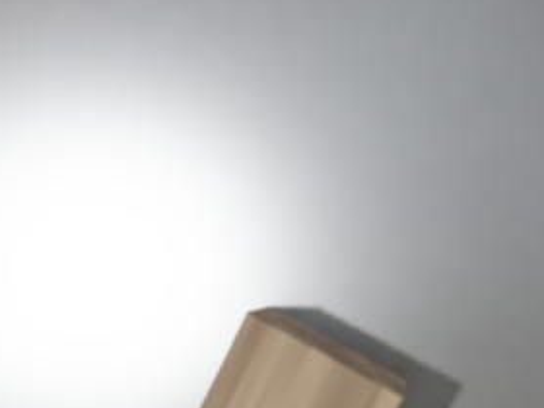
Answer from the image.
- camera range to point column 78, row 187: 14.5 centimeters
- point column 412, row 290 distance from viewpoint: 12.5 centimeters
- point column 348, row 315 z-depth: 12.7 centimeters
